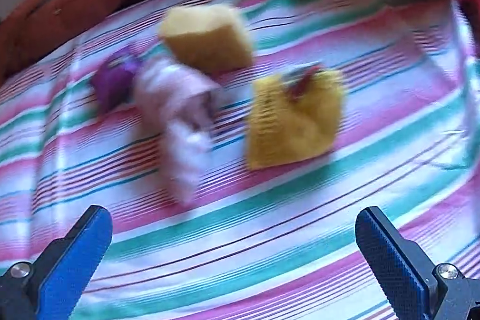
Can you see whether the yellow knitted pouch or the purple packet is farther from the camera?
the purple packet
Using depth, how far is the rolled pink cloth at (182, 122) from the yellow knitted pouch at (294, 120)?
7.2cm
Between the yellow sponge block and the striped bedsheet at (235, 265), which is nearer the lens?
the striped bedsheet
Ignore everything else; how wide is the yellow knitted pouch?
6.3cm
